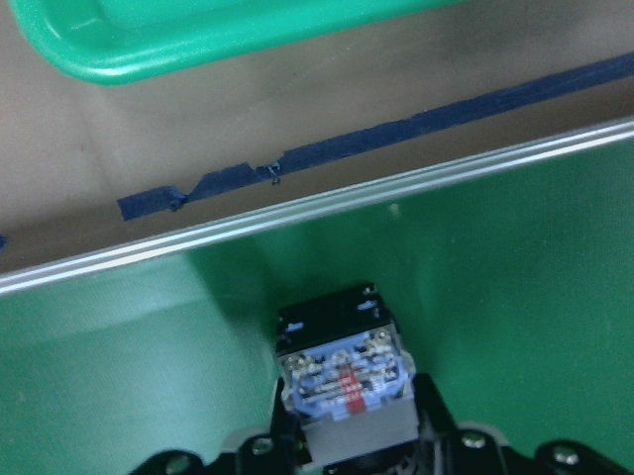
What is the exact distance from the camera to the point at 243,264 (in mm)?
144

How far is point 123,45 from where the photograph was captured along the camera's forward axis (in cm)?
16.3

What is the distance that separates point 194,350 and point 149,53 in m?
0.104

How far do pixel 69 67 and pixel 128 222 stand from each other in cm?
6.8

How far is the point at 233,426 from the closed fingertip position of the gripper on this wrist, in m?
0.042

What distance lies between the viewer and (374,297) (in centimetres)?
14.6

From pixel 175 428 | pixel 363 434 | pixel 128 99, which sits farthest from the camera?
pixel 128 99

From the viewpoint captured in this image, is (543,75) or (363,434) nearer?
(363,434)

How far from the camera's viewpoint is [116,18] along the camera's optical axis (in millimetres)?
177

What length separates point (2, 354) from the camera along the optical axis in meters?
0.143

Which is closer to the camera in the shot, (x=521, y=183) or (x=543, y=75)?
(x=521, y=183)

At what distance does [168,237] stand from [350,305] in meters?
0.062

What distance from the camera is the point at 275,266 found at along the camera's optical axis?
5.70 inches

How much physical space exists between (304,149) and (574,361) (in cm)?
13.4

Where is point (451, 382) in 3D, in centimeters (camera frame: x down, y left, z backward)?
(5.2, -4.7, -16.4)

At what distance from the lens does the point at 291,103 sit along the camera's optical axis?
0.195 m

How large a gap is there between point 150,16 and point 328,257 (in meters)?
0.120

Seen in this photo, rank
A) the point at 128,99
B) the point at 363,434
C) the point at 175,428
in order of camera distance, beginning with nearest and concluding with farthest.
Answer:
the point at 363,434
the point at 175,428
the point at 128,99

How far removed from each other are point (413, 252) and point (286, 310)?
0.045 metres

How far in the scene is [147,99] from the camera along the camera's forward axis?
18.9 cm

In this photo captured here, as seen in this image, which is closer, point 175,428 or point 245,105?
point 175,428

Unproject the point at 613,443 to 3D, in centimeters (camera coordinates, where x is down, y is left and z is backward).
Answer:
(8.1, -11.5, -17.9)

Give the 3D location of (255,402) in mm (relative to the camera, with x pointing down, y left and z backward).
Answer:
(57, 22, -159)

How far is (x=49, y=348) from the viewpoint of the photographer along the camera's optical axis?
0.474 feet

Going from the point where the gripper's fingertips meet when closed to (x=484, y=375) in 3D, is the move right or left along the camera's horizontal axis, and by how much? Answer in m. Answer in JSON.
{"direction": "right", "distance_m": 0.047}

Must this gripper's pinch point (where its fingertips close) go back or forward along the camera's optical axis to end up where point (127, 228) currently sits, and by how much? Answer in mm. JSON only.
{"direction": "forward", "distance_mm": 43}

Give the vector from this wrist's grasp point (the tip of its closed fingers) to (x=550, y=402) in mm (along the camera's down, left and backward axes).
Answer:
(4, -74, -11)
